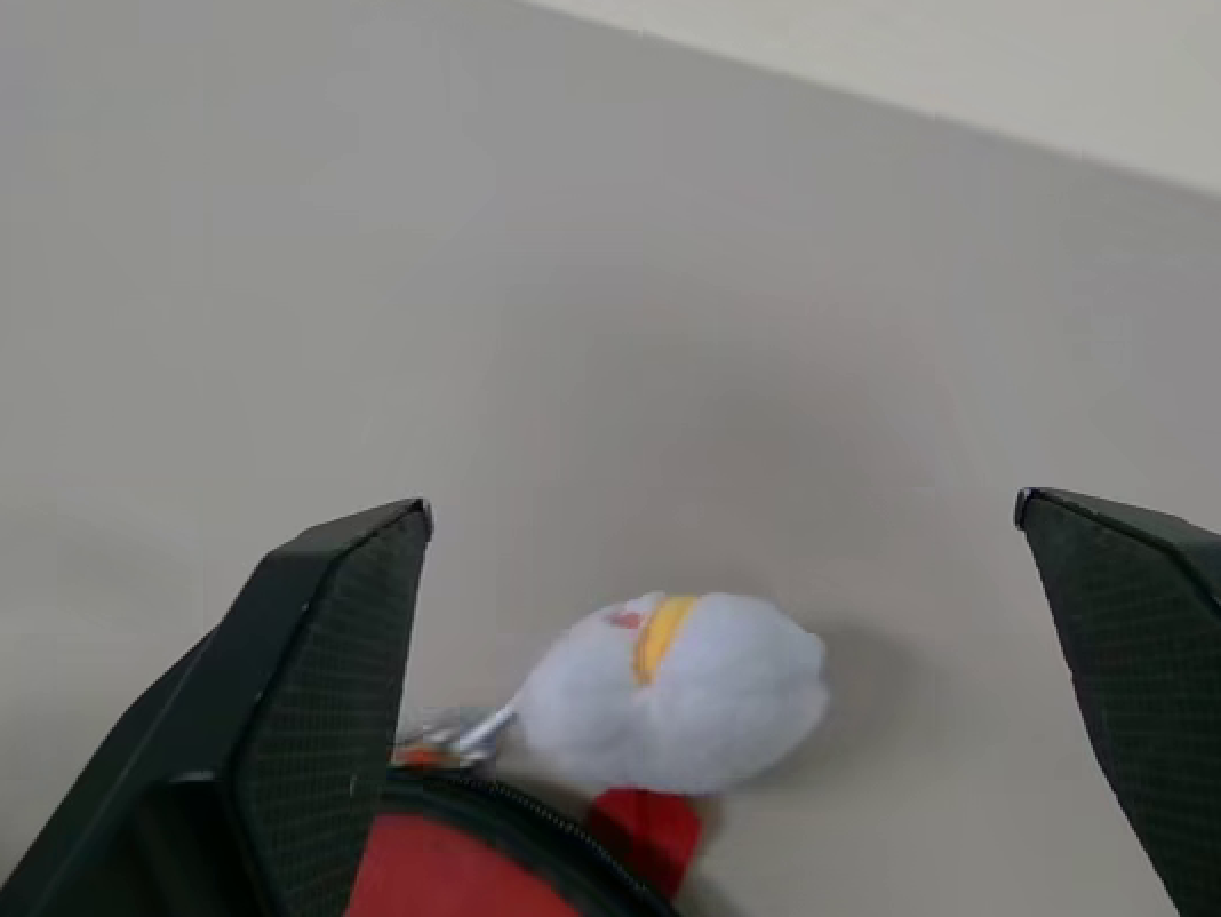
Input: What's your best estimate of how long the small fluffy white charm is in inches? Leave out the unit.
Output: 2.9
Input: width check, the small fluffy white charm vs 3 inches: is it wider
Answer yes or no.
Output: no
